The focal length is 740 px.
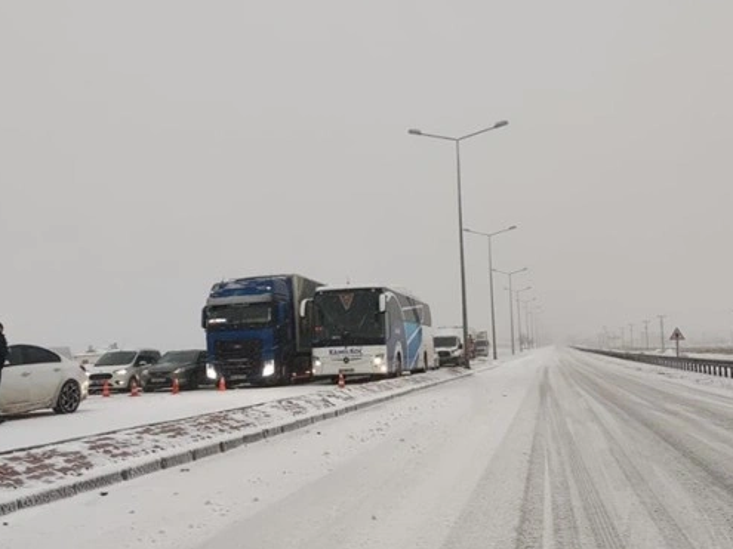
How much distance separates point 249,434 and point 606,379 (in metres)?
21.0

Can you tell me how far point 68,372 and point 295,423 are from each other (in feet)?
18.4

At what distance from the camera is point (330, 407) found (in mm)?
16349

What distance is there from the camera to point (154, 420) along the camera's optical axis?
42.0 ft

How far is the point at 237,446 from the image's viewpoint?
11.2 m

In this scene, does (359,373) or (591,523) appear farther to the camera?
(359,373)

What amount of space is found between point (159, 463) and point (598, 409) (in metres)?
10.4

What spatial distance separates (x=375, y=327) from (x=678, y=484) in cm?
1970

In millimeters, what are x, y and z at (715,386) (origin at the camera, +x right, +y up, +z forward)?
(11761, -3796, 25328)

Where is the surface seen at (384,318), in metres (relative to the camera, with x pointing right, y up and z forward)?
(0.63, -1.63, 26.97)

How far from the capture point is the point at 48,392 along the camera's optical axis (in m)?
15.1

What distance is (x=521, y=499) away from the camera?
6.85 metres

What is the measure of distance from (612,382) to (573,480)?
20610 millimetres

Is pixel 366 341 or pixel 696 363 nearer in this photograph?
pixel 366 341

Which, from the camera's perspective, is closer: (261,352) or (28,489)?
(28,489)

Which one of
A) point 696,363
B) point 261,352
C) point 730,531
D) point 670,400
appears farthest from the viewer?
point 696,363

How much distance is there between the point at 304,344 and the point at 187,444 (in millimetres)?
18896

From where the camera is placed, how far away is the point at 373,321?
88.2 feet

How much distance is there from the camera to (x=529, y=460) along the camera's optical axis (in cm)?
912

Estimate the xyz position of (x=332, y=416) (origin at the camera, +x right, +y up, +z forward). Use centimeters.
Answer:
(-73, -303, 1567)

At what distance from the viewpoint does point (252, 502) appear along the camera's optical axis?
6.97 meters

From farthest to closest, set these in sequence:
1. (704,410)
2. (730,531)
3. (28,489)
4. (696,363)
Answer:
(696,363)
(704,410)
(28,489)
(730,531)

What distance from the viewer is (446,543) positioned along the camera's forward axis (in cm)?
534
